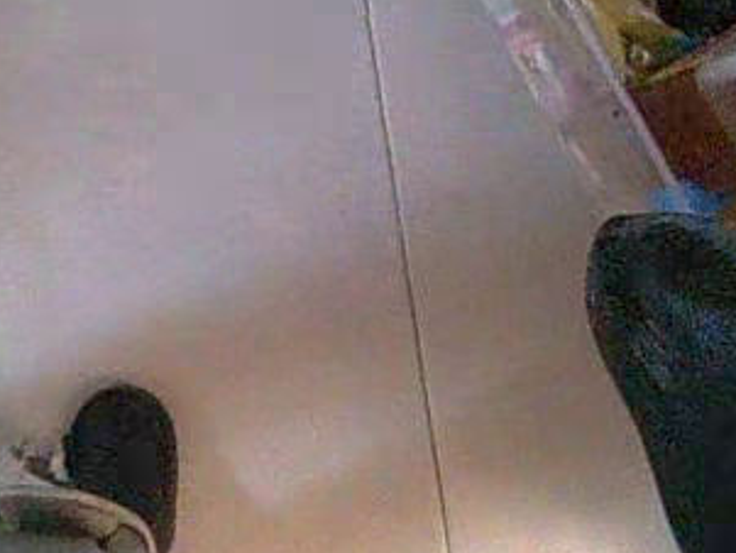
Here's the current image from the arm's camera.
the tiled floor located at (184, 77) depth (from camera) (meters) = 0.614
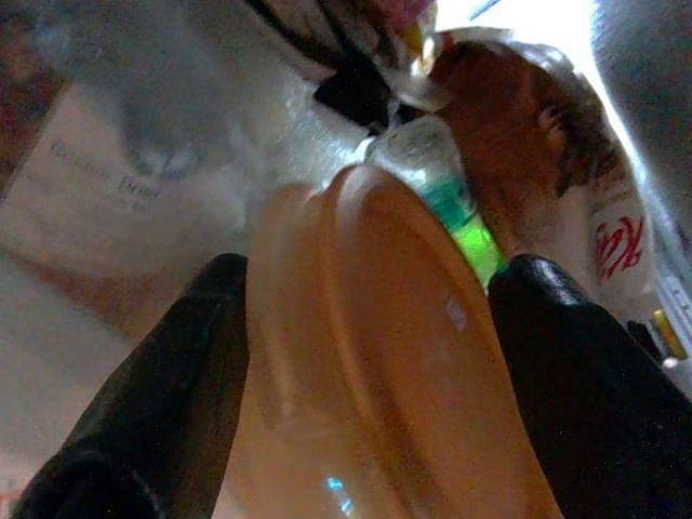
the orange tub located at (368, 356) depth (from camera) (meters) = 0.076
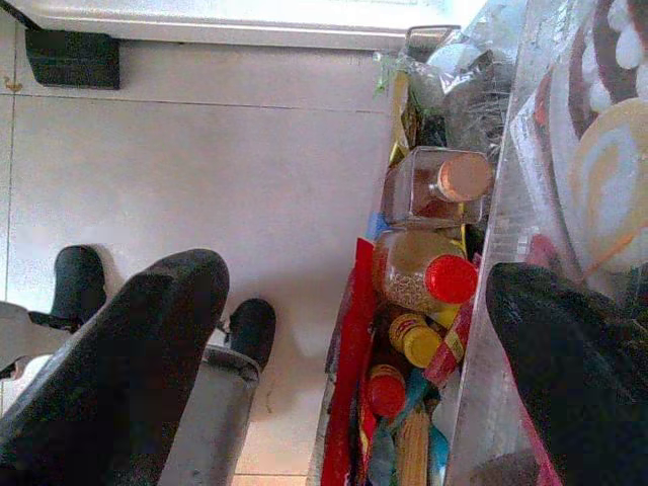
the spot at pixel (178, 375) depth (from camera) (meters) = 0.075
